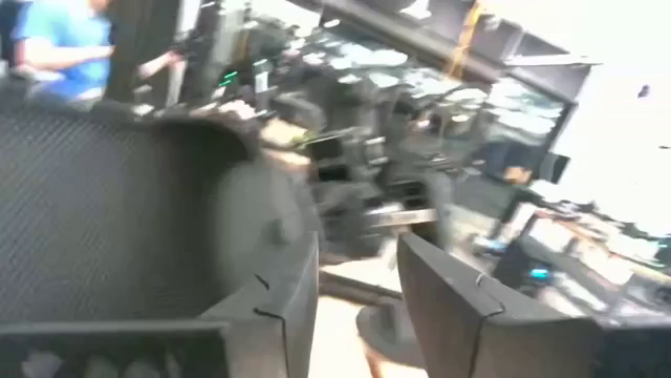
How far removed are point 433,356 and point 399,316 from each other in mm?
510

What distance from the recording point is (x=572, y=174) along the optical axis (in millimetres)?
3966

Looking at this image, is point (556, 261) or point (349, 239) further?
point (556, 261)

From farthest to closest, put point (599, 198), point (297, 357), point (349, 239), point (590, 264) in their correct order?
point (599, 198)
point (590, 264)
point (349, 239)
point (297, 357)

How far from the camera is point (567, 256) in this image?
3.299 meters

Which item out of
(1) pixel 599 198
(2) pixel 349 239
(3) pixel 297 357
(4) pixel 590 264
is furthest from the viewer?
(1) pixel 599 198

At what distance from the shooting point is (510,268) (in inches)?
134.29

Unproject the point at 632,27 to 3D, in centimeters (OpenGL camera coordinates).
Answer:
(343.0, 181.7, -388.7)

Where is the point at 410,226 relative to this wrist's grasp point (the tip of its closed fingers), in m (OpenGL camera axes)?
(0.048, -0.012, -0.152)

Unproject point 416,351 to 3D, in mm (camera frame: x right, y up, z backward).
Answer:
(124, -245, -508)

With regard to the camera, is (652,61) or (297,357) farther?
(652,61)

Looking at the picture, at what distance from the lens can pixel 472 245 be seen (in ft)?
14.001

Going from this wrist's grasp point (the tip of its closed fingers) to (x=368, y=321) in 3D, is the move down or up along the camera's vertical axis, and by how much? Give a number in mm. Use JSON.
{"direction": "down", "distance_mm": 196}

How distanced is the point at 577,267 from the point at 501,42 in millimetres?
2809

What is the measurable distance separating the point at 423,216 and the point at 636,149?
4753 millimetres

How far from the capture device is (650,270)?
2619 mm

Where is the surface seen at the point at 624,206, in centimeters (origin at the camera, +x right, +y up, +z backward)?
(300.9, -20.2, -350.0)

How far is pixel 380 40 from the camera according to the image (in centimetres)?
420.4

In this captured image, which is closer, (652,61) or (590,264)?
(590,264)

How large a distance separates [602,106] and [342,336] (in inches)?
195.07

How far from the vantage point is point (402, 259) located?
0.329 feet

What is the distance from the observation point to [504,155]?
4565 mm

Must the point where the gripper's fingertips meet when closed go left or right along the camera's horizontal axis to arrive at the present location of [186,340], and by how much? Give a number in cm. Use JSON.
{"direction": "left", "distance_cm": 2.5}

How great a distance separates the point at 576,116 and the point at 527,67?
85.6cm

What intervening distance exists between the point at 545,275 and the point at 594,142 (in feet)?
6.400

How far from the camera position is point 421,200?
26.2 centimetres

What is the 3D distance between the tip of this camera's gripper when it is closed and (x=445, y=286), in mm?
39
